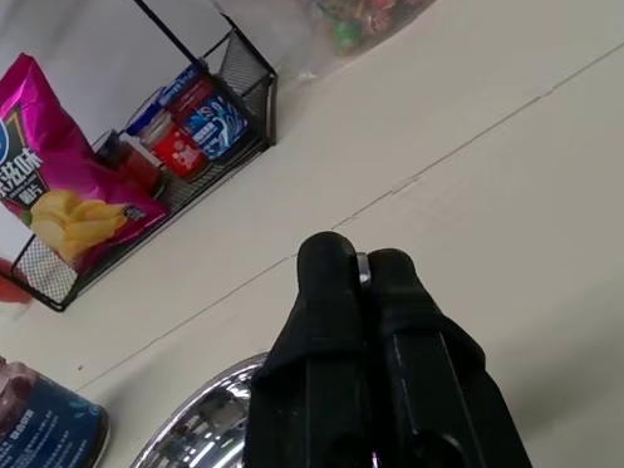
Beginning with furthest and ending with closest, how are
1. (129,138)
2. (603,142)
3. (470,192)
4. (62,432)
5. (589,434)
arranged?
(129,138) > (62,432) > (470,192) > (603,142) > (589,434)

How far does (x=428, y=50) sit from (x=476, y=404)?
1.043ft

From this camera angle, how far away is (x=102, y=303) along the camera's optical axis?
0.445 metres

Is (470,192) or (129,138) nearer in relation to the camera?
(470,192)

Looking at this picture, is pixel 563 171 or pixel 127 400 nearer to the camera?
pixel 563 171

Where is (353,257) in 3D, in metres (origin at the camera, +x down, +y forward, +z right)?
(0.004, 0.093, 0.008)

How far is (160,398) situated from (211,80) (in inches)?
10.09

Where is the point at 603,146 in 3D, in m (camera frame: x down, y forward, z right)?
(-0.032, 0.180, 0.107)

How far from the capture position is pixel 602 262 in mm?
148

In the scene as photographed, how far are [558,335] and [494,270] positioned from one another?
0.038m

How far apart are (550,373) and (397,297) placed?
0.273ft

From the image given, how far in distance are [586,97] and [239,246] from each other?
0.217m

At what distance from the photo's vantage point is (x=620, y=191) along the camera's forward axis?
162mm

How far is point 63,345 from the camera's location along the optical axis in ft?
1.433

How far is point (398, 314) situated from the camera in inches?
2.85

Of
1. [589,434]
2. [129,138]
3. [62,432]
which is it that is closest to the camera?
[589,434]

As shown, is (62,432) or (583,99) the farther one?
(62,432)

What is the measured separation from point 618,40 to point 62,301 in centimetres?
51.5

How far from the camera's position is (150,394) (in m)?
0.279

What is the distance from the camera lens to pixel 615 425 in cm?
11.7

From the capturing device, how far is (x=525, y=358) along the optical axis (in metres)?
0.144

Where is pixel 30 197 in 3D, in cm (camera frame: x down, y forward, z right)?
(-3.4, 45.6, -26.4)

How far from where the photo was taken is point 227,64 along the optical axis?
0.468m
